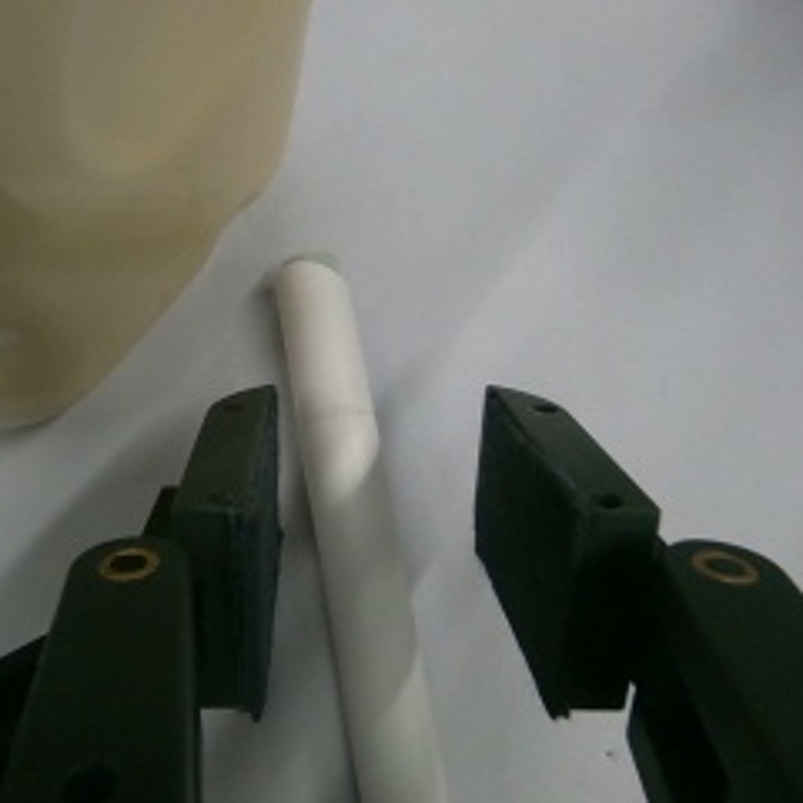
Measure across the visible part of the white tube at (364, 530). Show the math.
Real size ≈ 1.1 cm
Edge pixels: (319, 539), (392, 526)
Size in pixels = √((392 - 319)² + (539 - 526)²) = 74 px
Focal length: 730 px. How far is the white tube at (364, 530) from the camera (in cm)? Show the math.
Depth = focal length × real size / size in pixels = 730 × 1.1 / 74 = 10.9 cm
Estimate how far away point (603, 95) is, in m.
0.157
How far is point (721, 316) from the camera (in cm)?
14.5
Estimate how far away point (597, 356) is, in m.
0.138
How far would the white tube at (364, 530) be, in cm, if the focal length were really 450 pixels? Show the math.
Depth = focal length × real size / size in pixels = 450 × 1.1 / 74 = 6.7 cm
